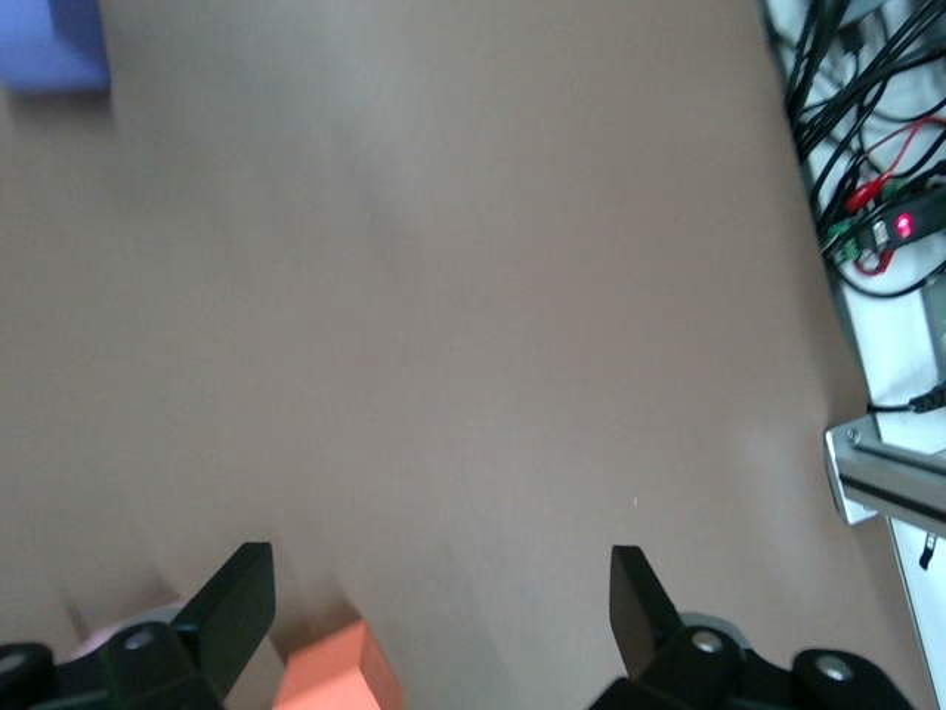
The orange block near (343, 672) is located 24 centimeters from the end effector's fingertips.
To bring the tool in line with the purple block near (50, 37), nudge it left.
The camera's distance to the purple block near (50, 37) comes out to 31 centimeters.
